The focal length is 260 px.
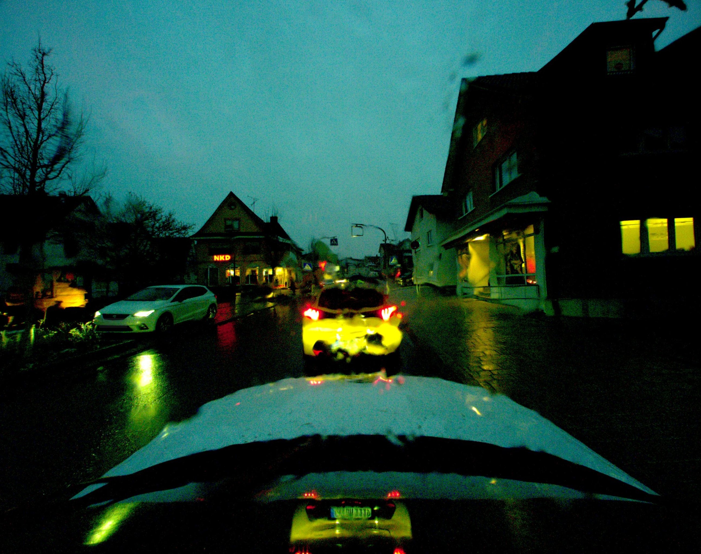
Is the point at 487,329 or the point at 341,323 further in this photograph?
the point at 487,329

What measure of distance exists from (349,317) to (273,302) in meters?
14.3

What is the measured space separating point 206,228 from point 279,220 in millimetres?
20101

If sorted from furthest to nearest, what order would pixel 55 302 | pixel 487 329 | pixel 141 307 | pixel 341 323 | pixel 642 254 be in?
pixel 55 302, pixel 642 254, pixel 141 307, pixel 487 329, pixel 341 323

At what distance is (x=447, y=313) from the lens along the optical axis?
9360 millimetres

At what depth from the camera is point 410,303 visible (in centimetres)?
1351

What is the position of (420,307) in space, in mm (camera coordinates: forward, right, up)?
(11651, 2916, -1412)

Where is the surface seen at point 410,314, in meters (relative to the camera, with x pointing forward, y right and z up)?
(9.98, 2.10, -1.46)

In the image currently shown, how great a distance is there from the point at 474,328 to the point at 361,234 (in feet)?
53.6

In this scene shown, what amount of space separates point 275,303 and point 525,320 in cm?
1352

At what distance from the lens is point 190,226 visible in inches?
611

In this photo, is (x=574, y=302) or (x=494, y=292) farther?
(x=494, y=292)

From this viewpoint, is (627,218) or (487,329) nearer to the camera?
(487,329)

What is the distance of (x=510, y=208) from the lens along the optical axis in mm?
8310

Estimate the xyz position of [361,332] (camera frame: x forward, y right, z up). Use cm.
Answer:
(435, 10, -93)

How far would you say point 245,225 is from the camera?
34.6m

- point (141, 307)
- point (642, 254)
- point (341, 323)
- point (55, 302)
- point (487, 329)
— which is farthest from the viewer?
point (55, 302)

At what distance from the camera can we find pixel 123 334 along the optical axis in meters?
7.13

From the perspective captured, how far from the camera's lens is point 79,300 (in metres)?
10.5

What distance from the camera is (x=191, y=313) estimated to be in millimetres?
9097

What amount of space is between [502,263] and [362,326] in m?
9.37

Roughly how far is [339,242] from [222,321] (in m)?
19.6

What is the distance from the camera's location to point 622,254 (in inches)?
325
